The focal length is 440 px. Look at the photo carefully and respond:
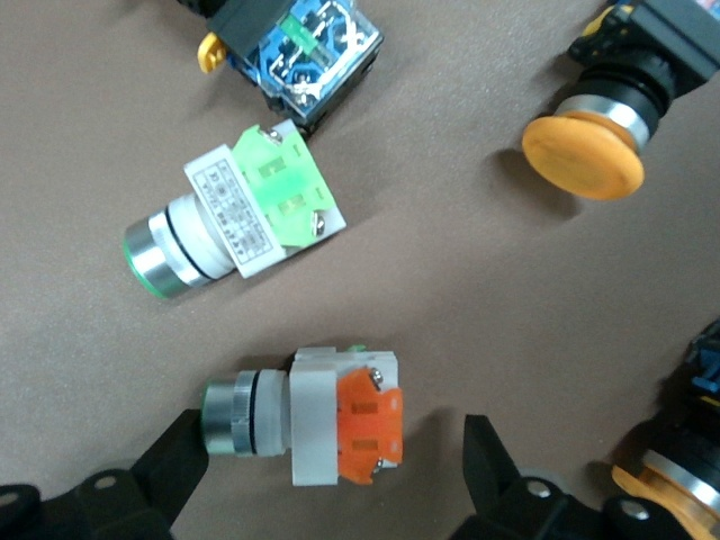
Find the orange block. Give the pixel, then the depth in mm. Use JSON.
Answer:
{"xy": [304, 417], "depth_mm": 130}

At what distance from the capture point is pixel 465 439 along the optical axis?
148 mm

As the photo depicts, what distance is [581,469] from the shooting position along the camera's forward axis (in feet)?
0.551

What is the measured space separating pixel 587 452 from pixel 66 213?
0.210 m

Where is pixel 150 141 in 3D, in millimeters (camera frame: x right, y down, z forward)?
(-73, -46, 148)

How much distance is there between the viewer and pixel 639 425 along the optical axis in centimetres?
16.8

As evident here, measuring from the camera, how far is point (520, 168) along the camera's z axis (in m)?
0.156

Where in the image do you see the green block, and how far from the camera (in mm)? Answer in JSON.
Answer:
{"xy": [281, 186], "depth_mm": 123}

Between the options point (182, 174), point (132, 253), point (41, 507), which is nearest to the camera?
point (41, 507)

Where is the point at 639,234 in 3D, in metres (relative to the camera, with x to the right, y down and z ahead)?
(0.103, -0.015, 0.161)

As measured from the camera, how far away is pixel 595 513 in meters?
0.104

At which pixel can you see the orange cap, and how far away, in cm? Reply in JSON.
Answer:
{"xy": [602, 129], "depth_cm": 12.4}

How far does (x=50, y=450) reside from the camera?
0.508ft

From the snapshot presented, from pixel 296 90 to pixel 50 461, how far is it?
15.5 centimetres

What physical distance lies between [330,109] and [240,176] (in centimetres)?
4.0

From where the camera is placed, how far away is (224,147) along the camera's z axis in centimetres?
12.2

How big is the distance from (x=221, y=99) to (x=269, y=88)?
0.034m

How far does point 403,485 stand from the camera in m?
0.164

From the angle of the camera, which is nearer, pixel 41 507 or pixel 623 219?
pixel 41 507
